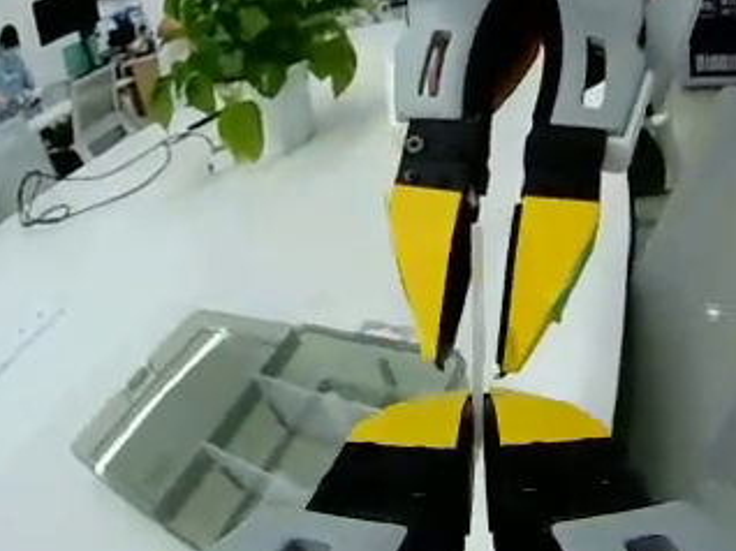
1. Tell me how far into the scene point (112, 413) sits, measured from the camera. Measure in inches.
12.5 inches
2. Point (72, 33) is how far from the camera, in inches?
122.1 inches
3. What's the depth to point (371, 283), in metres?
0.421 metres
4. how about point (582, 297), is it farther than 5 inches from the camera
yes
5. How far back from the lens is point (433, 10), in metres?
0.146 metres
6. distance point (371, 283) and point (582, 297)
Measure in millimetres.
175 millimetres
